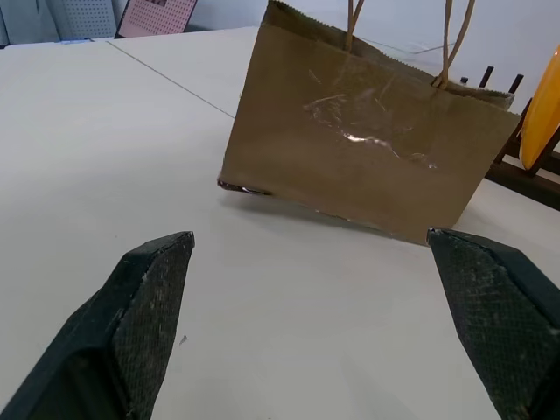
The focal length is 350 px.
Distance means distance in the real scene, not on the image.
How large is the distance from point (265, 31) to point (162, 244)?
0.644ft

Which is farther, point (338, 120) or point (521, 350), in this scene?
point (338, 120)

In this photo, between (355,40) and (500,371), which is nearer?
(500,371)

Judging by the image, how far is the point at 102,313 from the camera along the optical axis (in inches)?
2.42

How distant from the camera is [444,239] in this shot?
9.5 cm

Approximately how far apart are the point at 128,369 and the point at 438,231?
85 millimetres

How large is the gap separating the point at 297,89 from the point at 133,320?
21.6 centimetres

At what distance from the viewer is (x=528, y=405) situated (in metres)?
0.063

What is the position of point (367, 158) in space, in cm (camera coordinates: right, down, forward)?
(7.1, -3.8, 26.2)

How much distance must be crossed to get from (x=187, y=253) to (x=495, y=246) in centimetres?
8.0

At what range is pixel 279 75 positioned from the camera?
9.59 inches

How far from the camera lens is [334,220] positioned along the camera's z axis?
30.4 centimetres

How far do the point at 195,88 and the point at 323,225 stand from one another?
1.029ft

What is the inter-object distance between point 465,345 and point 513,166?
40.5 cm

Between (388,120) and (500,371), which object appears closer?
(500,371)

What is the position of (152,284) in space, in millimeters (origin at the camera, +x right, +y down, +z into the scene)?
(-25, 16, 72)

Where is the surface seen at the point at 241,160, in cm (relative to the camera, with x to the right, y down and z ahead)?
(-2.5, -3.7, 26.6)

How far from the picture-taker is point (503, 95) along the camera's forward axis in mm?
252

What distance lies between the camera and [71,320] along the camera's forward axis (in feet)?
0.204

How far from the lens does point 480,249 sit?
7.8cm

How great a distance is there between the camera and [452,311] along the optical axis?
9.0 cm
